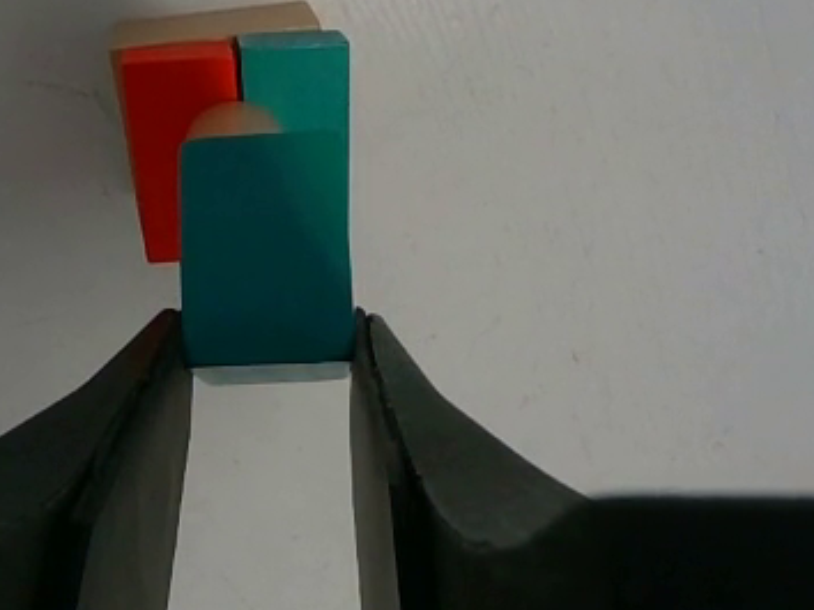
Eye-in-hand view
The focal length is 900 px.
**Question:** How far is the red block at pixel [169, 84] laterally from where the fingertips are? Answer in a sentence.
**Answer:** That's 2.6cm left.

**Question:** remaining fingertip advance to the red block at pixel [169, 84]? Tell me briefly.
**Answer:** Around 6.9cm forward.

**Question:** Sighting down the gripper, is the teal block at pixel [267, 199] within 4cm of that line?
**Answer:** yes

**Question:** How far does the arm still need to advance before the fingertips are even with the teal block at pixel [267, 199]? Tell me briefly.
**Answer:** Around 0.7cm forward.

